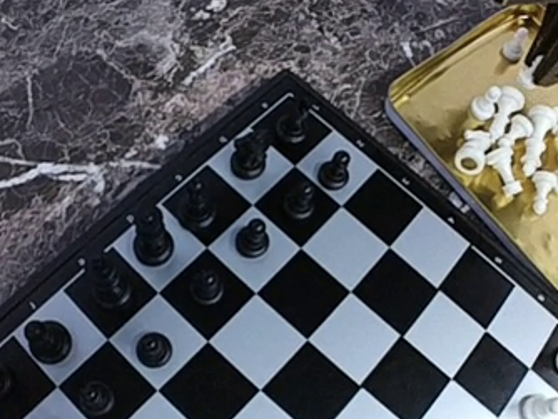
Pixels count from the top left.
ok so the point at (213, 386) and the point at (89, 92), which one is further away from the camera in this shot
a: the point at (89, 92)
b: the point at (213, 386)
a
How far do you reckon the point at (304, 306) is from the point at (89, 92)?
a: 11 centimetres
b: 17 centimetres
b
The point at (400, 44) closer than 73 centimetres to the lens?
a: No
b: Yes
b
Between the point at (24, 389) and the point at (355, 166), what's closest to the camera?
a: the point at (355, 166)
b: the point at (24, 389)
b
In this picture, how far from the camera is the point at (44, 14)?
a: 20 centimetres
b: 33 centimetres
b
